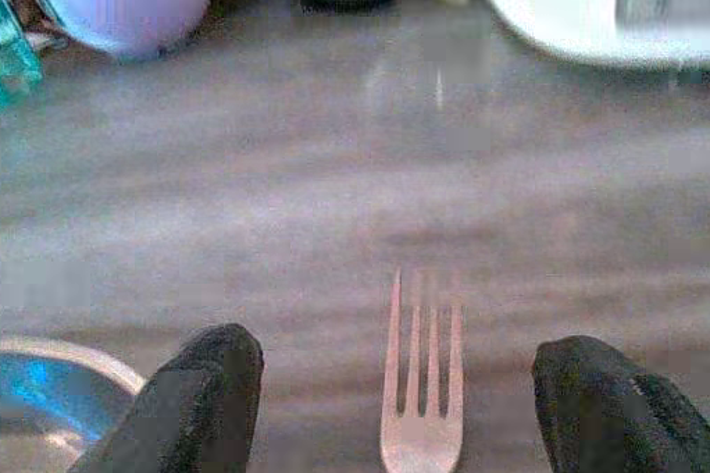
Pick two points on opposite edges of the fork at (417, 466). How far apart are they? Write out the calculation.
Real span ≈ 1.9 cm
Endpoints: (385, 466), (455, 466)
Span in the image = 455 - 385 = 70 px
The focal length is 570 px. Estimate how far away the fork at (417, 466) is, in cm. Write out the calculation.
Distance from the camera = focal length · real span / span in the image = 570 · 1.9 / 70 = 15.5 cm
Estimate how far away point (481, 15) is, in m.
0.38
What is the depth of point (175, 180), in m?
0.28
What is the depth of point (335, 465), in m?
0.16
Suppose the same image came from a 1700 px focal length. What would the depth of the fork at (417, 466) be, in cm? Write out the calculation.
Distance from the camera = focal length · real span / span in the image = 1700 · 1.9 / 70 = 46.1 cm
